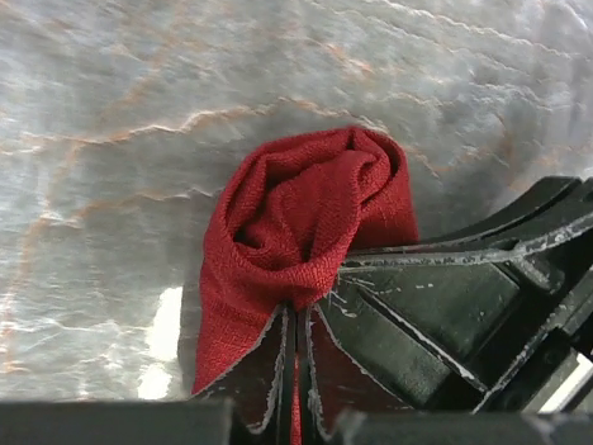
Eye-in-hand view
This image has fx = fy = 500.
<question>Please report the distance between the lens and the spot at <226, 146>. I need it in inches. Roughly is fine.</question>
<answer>about 6 in</answer>
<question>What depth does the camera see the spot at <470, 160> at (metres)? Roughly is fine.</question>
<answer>about 0.20 m</answer>
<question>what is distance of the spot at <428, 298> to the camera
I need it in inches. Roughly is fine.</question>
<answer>about 6 in</answer>
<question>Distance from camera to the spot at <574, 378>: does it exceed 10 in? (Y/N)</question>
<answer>N</answer>
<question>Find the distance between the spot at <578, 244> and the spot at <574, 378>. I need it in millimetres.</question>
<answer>about 41 mm</answer>
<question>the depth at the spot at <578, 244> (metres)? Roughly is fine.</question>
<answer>about 0.15 m</answer>
